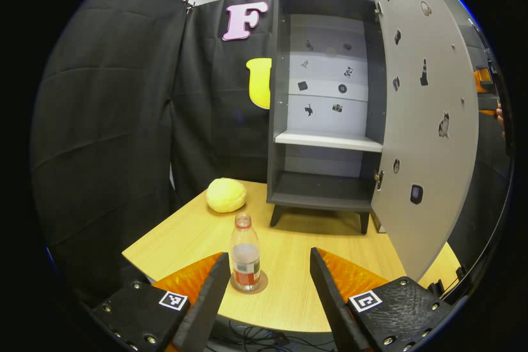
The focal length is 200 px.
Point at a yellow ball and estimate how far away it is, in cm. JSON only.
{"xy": [227, 190], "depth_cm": 75.9}
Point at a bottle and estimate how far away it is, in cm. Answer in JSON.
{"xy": [243, 254], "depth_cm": 37.4}
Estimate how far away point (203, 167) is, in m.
1.24
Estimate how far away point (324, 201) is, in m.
0.62
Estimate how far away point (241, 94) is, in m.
1.07
